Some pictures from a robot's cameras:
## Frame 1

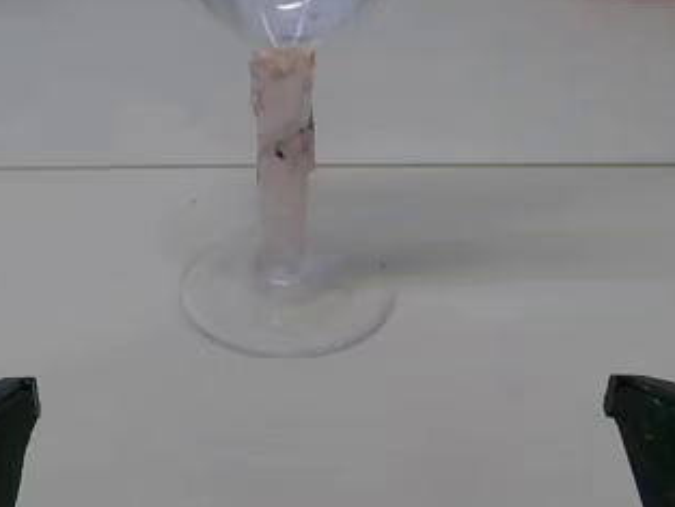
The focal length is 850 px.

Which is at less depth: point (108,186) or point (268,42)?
Point (268,42) is the nearer one.

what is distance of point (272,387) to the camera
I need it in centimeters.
It's roughly 23.3 centimeters from the lens.

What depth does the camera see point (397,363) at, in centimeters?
Depth: 24.4 centimeters.

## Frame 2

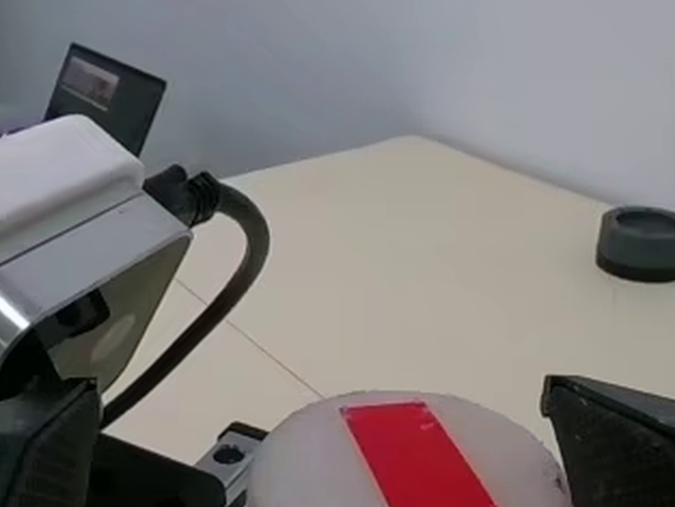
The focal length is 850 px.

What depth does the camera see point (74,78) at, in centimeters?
I'd say 93.2 centimeters.

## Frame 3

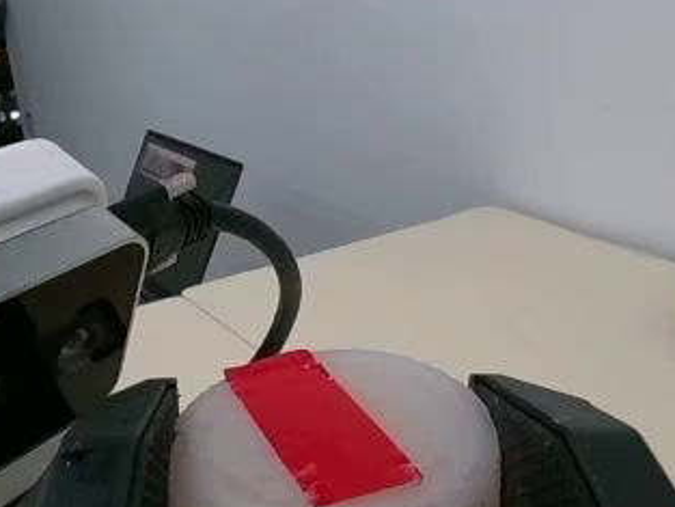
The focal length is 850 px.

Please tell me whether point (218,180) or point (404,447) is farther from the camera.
Point (218,180), it's more distant.

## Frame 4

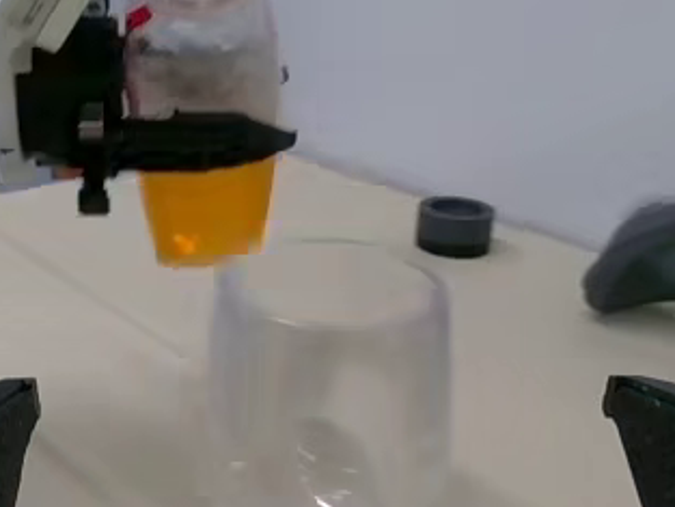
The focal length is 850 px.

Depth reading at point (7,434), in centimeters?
I'd say 8.7 centimeters.

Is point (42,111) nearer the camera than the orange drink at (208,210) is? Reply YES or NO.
YES

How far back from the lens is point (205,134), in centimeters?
Close to 32.9 centimeters.

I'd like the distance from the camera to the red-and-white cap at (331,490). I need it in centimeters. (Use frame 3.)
About 8.1 centimeters.

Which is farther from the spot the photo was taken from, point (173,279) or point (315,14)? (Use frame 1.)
Point (173,279) is deeper.

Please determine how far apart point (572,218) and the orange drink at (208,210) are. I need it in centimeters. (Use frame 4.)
Somewhere around 43.2 centimeters.

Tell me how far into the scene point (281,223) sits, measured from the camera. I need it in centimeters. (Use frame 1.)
Its depth is about 25.9 centimeters.

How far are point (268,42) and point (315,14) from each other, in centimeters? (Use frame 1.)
About 1.5 centimeters, straight-line.

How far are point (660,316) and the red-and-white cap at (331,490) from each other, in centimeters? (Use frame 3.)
Best guess: 59.3 centimeters.

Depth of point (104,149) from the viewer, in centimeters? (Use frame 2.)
About 12.4 centimeters.

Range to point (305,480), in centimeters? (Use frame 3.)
Point (305,480) sits about 8.3 centimeters away.

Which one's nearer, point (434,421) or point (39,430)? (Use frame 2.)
Point (39,430) is closest.

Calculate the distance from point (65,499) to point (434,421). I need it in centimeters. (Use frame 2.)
My estimate is 4.3 centimeters.

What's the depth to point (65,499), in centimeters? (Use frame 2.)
Maybe 8.2 centimeters.

